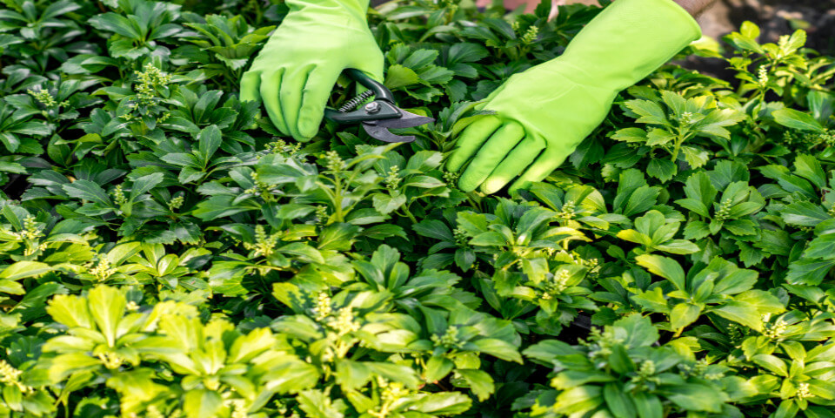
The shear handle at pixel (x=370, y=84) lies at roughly 81 cm from the camera.
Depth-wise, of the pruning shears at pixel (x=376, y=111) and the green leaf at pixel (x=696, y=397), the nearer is the green leaf.
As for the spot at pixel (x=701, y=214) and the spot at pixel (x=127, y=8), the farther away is the spot at pixel (x=127, y=8).
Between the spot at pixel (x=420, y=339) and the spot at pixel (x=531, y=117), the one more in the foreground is the spot at pixel (x=420, y=339).
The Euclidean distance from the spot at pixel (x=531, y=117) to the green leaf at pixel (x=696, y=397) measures 36 cm.
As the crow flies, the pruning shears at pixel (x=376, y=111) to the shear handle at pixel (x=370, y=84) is 5 cm.
